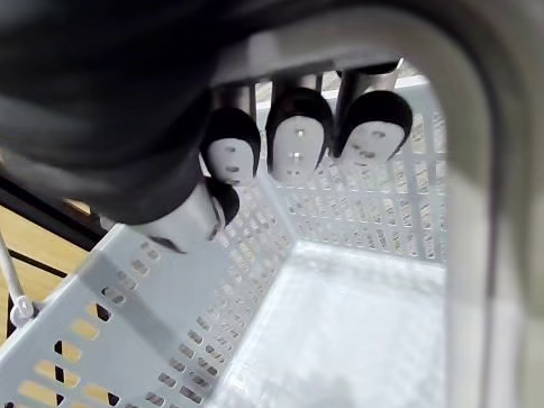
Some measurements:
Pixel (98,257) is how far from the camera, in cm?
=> 22.4
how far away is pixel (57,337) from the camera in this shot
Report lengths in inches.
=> 8.2
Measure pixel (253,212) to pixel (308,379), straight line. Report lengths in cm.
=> 15.8
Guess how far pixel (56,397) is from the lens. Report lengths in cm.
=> 21.2
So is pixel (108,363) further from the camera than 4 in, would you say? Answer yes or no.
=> Yes.
